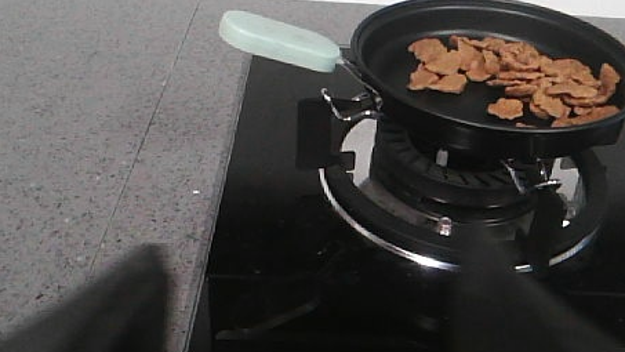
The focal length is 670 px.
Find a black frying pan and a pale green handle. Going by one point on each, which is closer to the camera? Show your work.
Black frying pan: pixel (494, 84), depth: about 39.8 cm
Pale green handle: pixel (280, 43), depth: about 33.5 cm
Depths: 33.5 < 39.8
Answer: pale green handle
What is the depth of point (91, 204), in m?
0.400
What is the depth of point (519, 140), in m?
0.328
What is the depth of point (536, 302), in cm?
10.0
